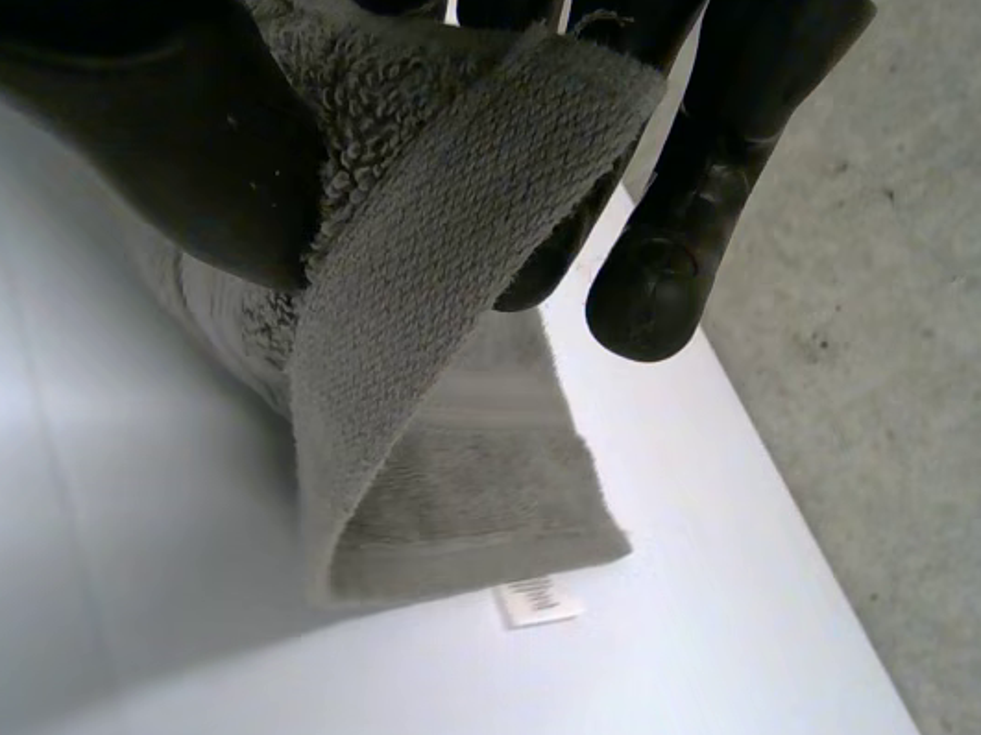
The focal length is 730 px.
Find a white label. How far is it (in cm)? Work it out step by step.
Location: (536, 601)
Edges: (535, 578), (544, 623)
Apparent size = √((544 − 535)² + (623 − 578)²) = 46 px
Actual size ≈ 2.1 cm
Distance = focal length × actual size ÷ apparent size = 730 × 2.1 ÷ 46 = 33.3 cm
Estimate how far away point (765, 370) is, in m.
0.596
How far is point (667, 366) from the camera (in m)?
0.549
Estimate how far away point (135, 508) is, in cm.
22.6
